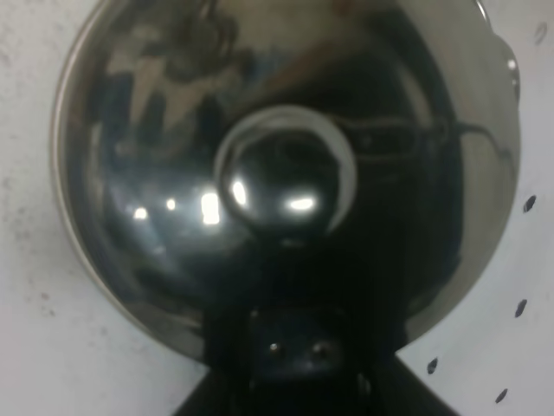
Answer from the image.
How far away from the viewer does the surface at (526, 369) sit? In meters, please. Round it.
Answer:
Around 0.37 meters.
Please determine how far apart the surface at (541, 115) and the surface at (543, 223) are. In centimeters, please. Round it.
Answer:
About 7 centimeters apart.
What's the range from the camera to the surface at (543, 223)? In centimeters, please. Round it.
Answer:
The surface at (543, 223) sits about 31 centimeters away.
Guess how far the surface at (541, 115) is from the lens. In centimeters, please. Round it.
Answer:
Around 27 centimeters.
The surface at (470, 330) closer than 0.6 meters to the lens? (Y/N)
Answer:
Y
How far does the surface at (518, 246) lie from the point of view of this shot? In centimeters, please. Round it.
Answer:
Roughly 30 centimeters.
